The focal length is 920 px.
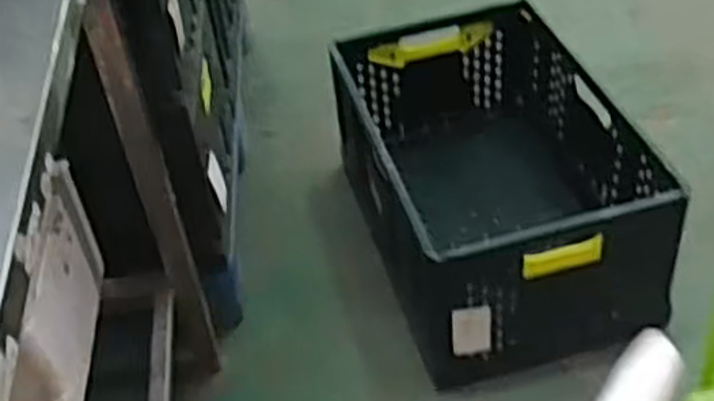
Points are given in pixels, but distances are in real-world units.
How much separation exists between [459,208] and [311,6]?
3.113ft

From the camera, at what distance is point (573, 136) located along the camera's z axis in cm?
167.8

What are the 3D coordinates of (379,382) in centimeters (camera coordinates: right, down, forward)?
(3.5, 28.6, 145.2)

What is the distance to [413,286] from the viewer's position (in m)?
1.427

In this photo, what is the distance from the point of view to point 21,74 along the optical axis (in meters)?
0.729

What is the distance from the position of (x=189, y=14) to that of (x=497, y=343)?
2.269ft

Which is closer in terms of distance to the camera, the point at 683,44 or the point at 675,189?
the point at 675,189

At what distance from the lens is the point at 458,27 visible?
1769mm

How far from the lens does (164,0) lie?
1181 millimetres

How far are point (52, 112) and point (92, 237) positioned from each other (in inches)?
24.90

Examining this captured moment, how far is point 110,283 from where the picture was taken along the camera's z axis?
137.0 cm

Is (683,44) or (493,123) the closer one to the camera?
(493,123)

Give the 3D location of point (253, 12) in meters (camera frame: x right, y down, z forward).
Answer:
(-0.265, -0.479, 2.333)

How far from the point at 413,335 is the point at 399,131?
49.8 centimetres

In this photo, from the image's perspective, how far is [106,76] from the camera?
1.124m

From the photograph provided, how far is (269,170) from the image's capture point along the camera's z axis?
1.869m

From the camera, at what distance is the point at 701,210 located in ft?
5.569

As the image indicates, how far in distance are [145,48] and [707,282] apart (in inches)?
41.70

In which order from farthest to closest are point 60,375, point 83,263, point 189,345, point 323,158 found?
point 323,158 → point 189,345 → point 83,263 → point 60,375

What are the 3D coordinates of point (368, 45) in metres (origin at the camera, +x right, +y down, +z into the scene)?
(0.021, -0.288, 1.707)

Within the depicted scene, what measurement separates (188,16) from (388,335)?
1.989 ft

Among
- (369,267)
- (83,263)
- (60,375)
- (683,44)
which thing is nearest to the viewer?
(60,375)

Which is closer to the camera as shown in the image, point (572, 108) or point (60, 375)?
point (60, 375)
